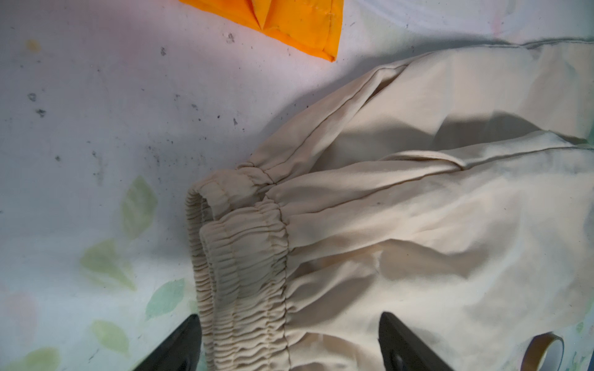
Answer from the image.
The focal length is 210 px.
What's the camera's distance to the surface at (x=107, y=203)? ~10.8 cm
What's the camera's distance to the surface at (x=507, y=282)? ~24.0 cm
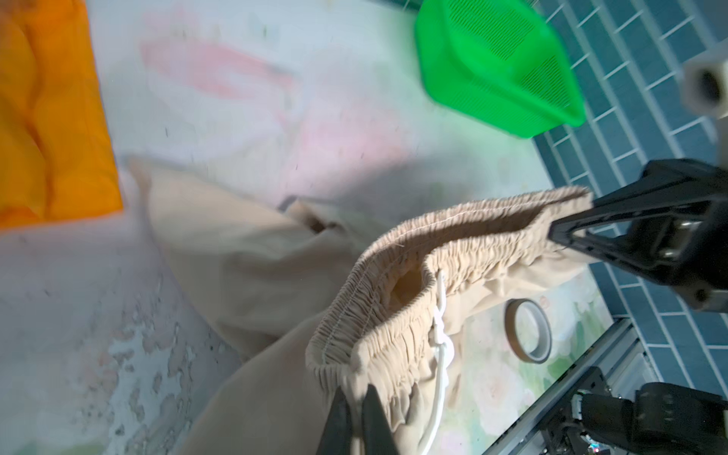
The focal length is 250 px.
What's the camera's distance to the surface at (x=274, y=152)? ~30.4 cm
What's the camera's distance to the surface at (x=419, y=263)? ~19.4 cm
